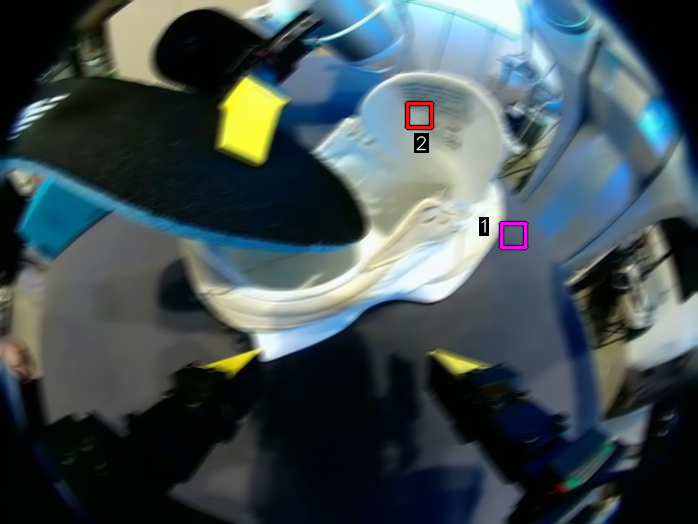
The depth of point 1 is 247 millimeters.
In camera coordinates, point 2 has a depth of 95 millimeters.
